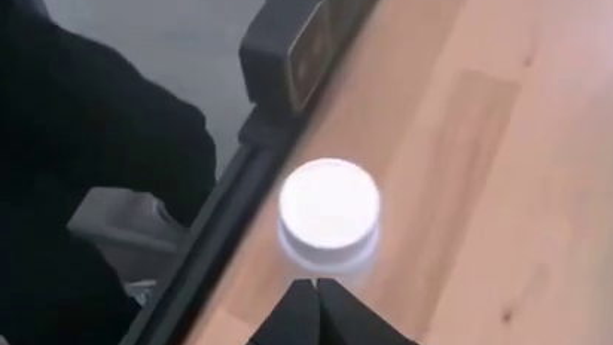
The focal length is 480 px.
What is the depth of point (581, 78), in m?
0.252
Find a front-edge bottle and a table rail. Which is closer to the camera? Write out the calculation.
Front-edge bottle: at (328, 214), depth ~ 16.2 cm
Table rail: at (228, 222), depth ~ 23.8 cm
Depths: 16.2 < 23.8
Closer: front-edge bottle
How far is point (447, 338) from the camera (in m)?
0.211
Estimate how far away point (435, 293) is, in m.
0.219
